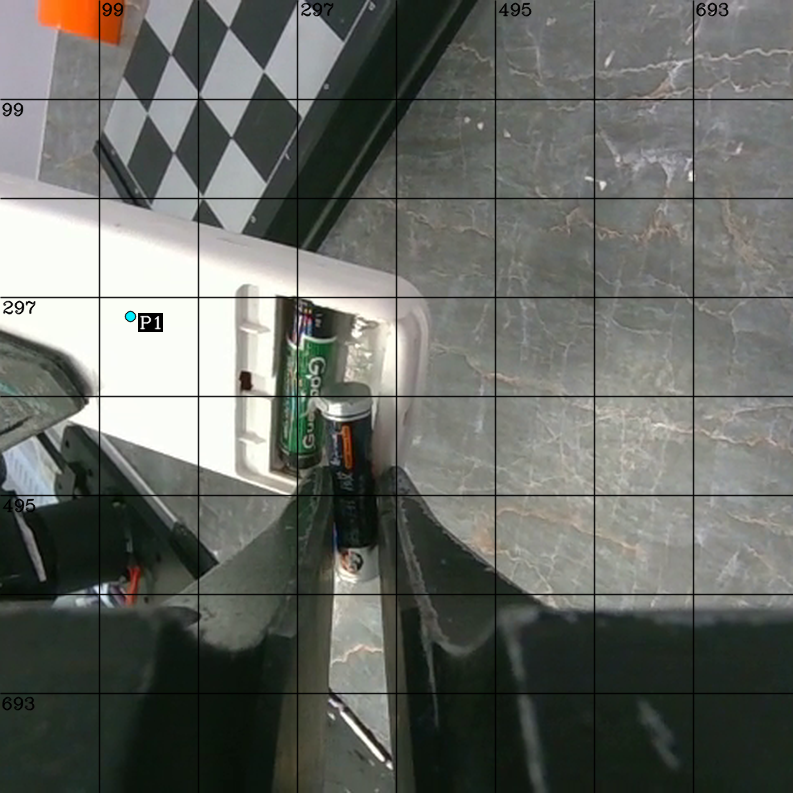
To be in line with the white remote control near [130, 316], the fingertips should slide 5 centimeters to the left.
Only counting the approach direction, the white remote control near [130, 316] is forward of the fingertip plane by 2 centimeters.
